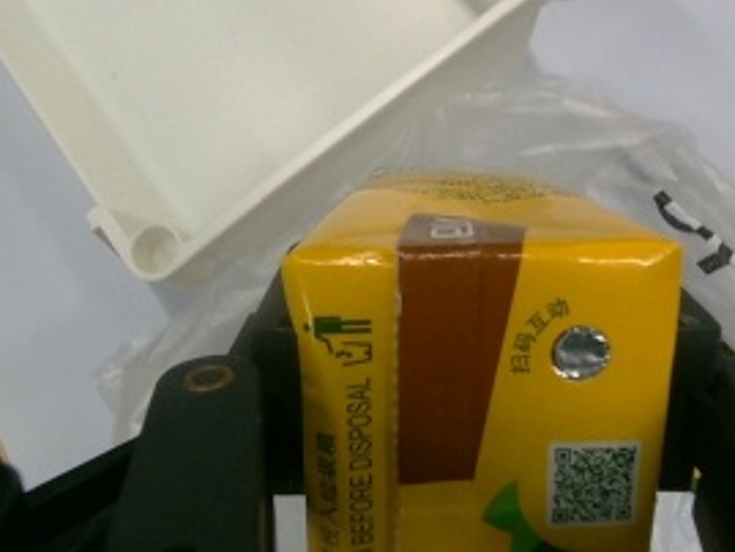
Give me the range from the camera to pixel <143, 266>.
19.7 cm
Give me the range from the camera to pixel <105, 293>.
28.7 cm
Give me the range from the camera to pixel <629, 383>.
6.8 cm
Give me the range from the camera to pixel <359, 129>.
19.2 cm
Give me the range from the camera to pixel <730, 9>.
24.9 cm
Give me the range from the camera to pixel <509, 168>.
25.2 cm
